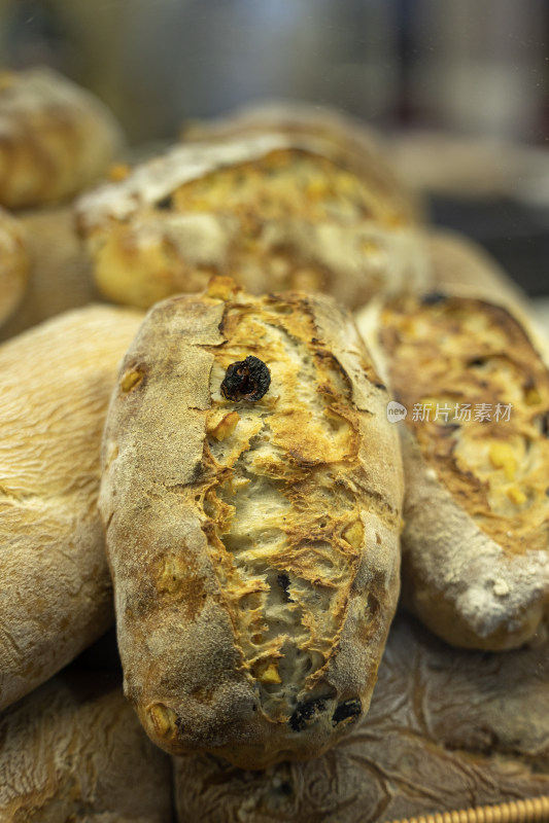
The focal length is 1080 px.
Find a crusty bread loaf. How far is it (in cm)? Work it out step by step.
Location: (248, 525)
Opposite edges: (244, 294), (252, 767)
Apparent size = sqrt((252 - 244)**2 + (767 - 294)**2) = 473 px
True size ~ 18.0 cm
Depth = focal length * true size / apparent size = 1080 * 18.0 / 473 = 41.1 cm
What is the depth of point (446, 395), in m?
0.496
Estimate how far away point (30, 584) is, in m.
0.433
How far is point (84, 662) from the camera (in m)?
0.460
